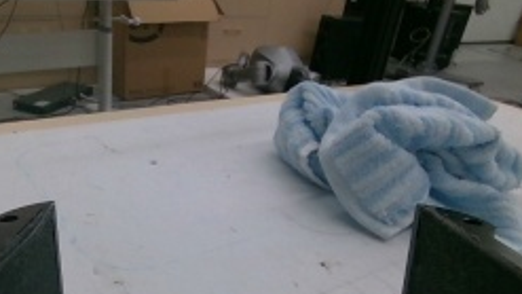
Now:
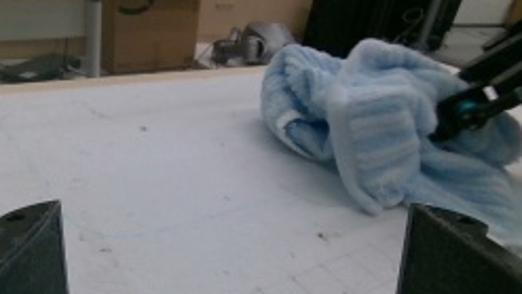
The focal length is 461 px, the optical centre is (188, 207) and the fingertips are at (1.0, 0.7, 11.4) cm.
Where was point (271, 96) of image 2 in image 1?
[292, 127]
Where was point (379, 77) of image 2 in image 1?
[386, 111]
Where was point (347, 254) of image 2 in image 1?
[349, 282]
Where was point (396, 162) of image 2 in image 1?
[398, 186]
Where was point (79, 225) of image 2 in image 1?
[93, 259]
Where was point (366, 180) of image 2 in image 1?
[370, 205]
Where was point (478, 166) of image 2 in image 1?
[486, 191]
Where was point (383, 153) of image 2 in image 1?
[384, 182]
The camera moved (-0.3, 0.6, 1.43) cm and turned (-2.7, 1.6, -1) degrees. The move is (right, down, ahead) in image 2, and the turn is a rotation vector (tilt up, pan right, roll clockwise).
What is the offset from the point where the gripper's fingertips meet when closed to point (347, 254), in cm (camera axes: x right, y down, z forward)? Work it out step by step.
Same point in image 1: (349, 282)
Lens distortion: small
Without the rotation = (349, 282) rotated by (2.7, -1.6, 1) degrees = (333, 262)
Shift in x = 333 - 347 = -14 px
Pixels from centre = 333 - 188 = 145 px
Depth = (focal length * move right - pixels from centre * move ahead) / shift = (461 * (-0.3) - 145 * 1.43) / (-14) = (-138.3 - 207.35) / (-14) = -345.65 / (-14) = 24.7 cm
Right of the camera = (x - centre x) * depth / focal length = (347 - 188) * 24.7 / 461 = 8.5 cm
Down from the camera = (y - centre y) * depth / focal length = (254 - 207) * 24.7 / 461 = 2.5 cm
From the fingertips = (right, down, depth) - fingertips = (8.5, 2.5, 24.7) - (1.0, 0.7, 11.4) = (7.5, 1.8, 13.3) cm
Between the fingers? no
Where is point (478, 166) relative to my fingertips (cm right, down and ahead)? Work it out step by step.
Same point in image 1: (486, 191)
Lens distortion: small
Without the rotation = (486, 191) rotated by (2.7, -1.6, 1) degrees = (469, 175)
Shift in x = 469 - 478 = -9 px, too small to triangulate
Estimated depth: about 29.6 cm
Right of the camera: about 18.8 cm
Down from the camera: about -2.7 cm
From the fingertips = (right, down, depth) - fingertips = (18.8, -2.7, 29.6) - (1.0, 0.7, 11.4) = (17.8, -3.4, 18.2) cm
Between the fingers? no
